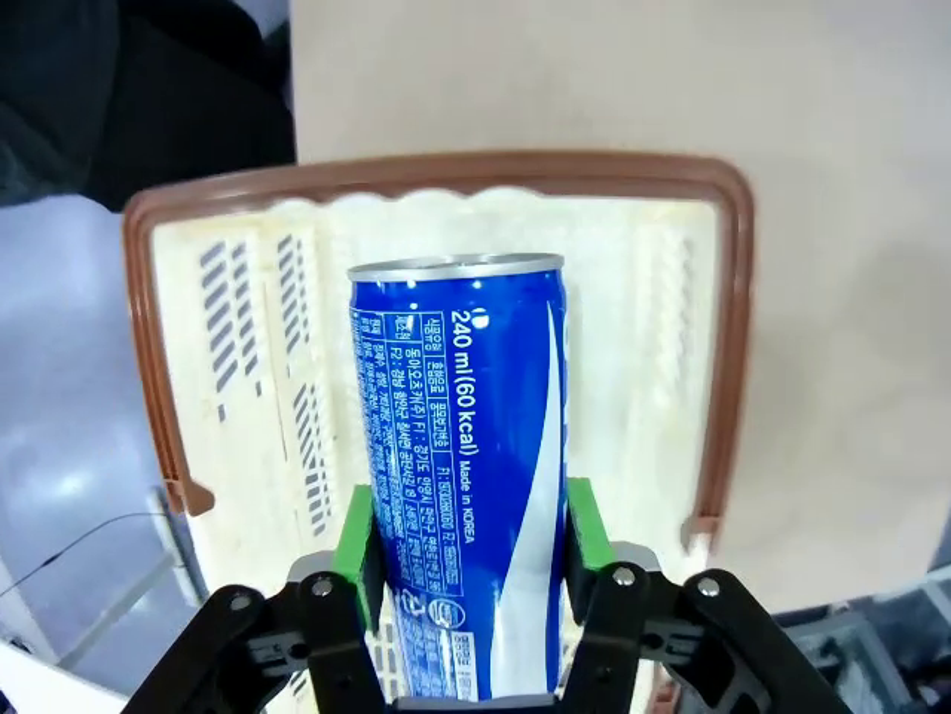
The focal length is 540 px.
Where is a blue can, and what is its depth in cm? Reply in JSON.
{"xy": [456, 333], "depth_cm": 10.7}
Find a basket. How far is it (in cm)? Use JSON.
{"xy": [239, 261], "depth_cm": 28.6}
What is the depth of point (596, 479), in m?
0.41
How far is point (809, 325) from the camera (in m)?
0.36
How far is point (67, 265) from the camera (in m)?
1.35
